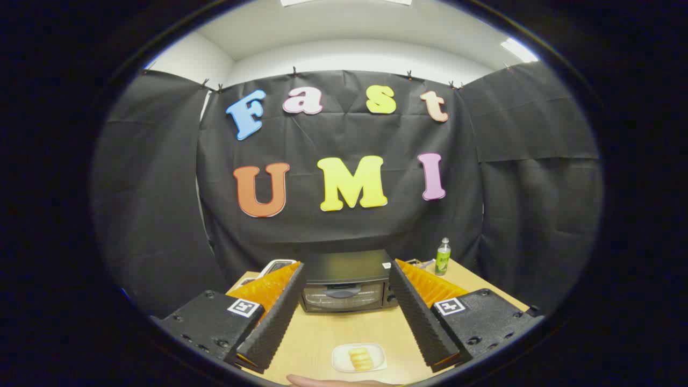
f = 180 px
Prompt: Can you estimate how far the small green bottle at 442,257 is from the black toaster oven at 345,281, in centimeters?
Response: 44.3

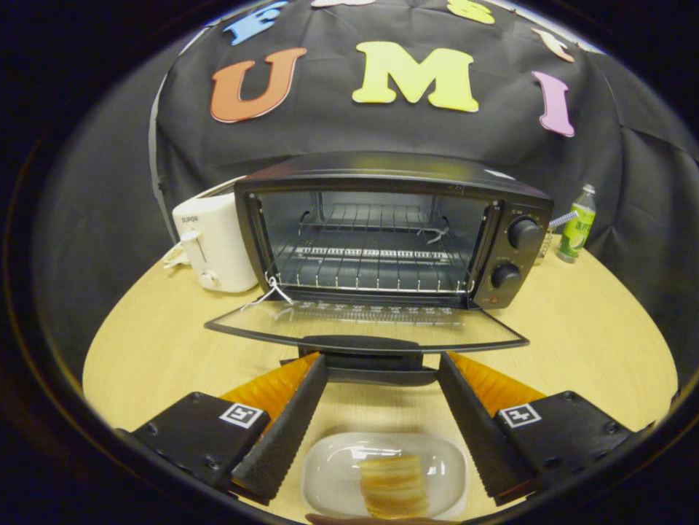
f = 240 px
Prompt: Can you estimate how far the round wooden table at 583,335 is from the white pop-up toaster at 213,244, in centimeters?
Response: 54.1

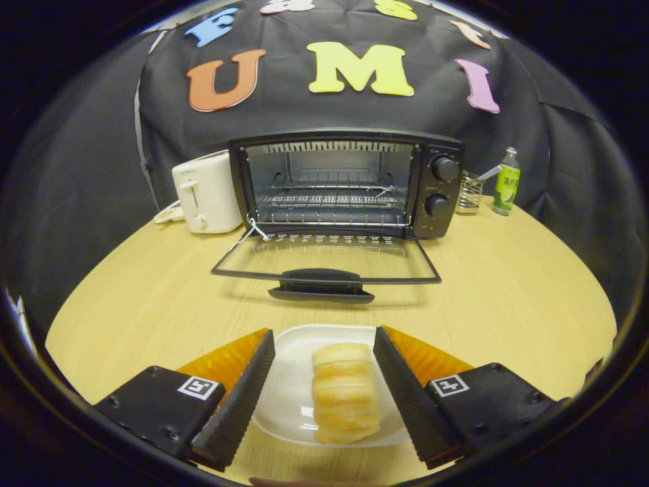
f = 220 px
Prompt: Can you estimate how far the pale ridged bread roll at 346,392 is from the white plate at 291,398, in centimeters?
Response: 5.2

